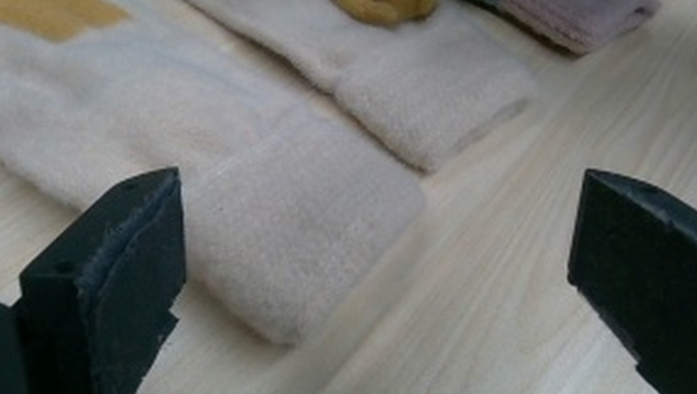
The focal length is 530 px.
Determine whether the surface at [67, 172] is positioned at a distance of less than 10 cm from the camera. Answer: No.
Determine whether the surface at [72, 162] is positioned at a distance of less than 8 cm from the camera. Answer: No.
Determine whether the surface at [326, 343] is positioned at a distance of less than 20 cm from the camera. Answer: Yes.
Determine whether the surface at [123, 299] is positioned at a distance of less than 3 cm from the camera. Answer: No.
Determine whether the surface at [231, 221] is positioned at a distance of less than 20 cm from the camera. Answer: Yes.
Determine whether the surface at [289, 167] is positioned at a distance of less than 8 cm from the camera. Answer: No.
